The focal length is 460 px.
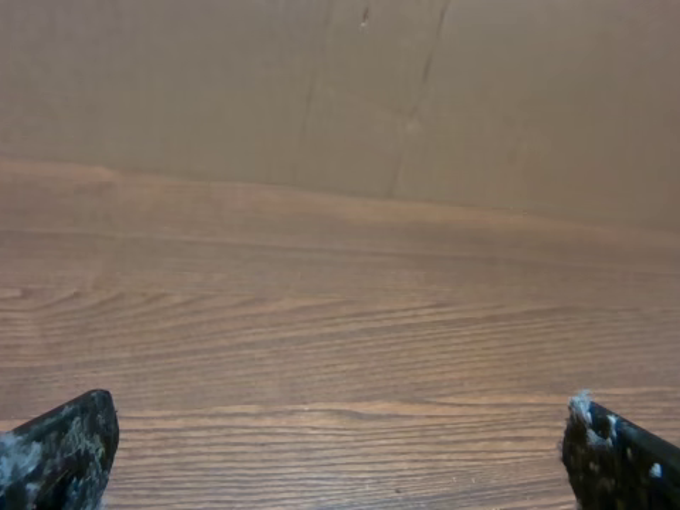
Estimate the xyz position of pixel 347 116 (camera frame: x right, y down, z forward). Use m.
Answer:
(0.011, -0.182, 0.607)

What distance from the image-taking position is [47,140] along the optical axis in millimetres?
531

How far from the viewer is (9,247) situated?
39.0 centimetres

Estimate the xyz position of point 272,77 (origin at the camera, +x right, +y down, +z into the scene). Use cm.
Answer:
(-8.1, -21.5, 55.8)

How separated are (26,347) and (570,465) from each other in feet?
1.083

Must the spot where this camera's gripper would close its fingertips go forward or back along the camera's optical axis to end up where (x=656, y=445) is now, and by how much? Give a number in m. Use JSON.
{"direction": "back", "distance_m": 0.025}

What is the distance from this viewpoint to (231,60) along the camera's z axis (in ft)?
1.763

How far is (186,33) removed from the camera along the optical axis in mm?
512

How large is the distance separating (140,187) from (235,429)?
1.158 feet

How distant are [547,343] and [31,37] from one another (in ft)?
1.995

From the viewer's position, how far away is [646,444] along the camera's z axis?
2.81 inches

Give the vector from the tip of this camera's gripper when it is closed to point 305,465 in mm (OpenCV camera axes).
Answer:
(-21, 92, 179)

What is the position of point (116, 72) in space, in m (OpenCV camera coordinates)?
(-0.249, -0.203, 0.514)

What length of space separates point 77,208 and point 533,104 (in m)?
0.607

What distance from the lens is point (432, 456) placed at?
299mm

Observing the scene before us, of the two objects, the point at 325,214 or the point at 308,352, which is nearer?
the point at 308,352

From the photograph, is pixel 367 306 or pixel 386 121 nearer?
pixel 367 306

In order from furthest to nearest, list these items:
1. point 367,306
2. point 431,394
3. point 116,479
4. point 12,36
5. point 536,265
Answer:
point 536,265
point 12,36
point 367,306
point 431,394
point 116,479

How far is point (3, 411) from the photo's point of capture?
10.31 inches

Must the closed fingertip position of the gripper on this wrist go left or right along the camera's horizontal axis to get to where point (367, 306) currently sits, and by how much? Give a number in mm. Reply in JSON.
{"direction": "right", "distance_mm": 25}

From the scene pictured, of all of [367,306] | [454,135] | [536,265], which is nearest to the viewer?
[367,306]

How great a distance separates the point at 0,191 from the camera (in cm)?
46.1

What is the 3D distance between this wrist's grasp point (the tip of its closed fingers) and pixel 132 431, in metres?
0.223

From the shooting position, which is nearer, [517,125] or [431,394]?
[431,394]

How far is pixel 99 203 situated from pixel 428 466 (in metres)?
0.410

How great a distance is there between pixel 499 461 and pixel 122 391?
0.251m

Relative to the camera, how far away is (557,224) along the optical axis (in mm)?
748
